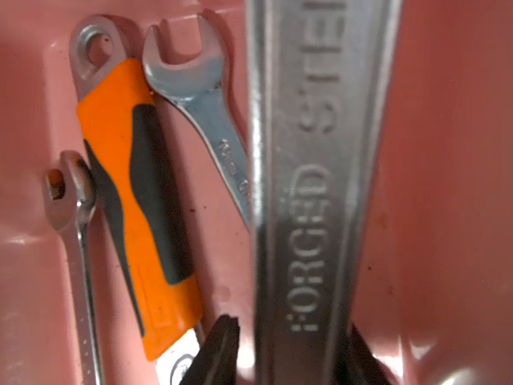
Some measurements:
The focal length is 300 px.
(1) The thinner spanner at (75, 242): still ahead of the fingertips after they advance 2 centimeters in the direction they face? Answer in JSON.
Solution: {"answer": true}
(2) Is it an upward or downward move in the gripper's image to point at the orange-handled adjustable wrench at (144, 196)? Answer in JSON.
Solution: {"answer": "up"}
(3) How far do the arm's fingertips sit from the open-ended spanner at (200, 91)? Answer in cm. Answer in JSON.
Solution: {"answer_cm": 9}
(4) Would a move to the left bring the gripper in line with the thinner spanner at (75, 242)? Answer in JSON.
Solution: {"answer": true}
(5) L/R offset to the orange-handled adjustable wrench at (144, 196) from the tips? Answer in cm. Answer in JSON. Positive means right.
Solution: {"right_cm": -5}
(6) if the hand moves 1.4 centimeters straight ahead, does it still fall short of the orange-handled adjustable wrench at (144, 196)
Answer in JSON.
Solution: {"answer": true}
